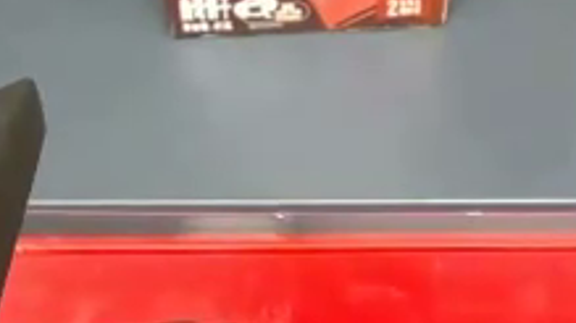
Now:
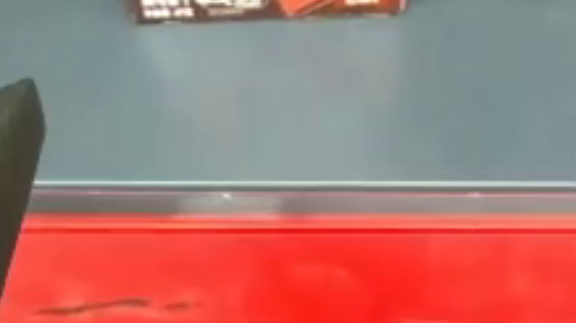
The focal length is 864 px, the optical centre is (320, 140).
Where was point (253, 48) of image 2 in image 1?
[293, 62]
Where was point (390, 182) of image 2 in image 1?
[443, 199]
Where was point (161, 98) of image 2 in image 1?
[204, 114]
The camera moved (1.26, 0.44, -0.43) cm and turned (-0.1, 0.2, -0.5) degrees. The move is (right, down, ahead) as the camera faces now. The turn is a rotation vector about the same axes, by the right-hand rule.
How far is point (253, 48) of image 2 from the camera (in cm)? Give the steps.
Match in image 1: (293, 62)
Lens distortion: small
With the camera's turn undone = (293, 62) rotated by (0.1, -0.2, 0.5) degrees = (291, 60)
Parallax in x = 291 − 253 = 38 px
Pixels from centre = 291 − 320 = -29 px
Depth = (focal length × move right − pixels from centre × move ahead) ÷ parallax = (864 × 1.26 − (-29) × (-0.43)) ÷ 38 = (1088.64 − 12.47) ÷ 38 = 1076.17 ÷ 38 = 28.3 cm
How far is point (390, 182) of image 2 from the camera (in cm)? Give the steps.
Match in image 1: (443, 199)
Lens distortion: small
With the camera's turn undone = (443, 199) rotated by (0.1, -0.2, 0.5) degrees = (439, 199)
Parallax in x = 439 − 390 = 49 px
Pixels from centre = 439 − 320 = 119 px
Depth = (focal length × move right − pixels from centre × move ahead) ÷ parallax = (864 × 1.26 − 119 × (-0.43)) ÷ 49 = (1088.64 − (-51.17)) ÷ 49 = 1139.81 ÷ 49 = 23.3 cm
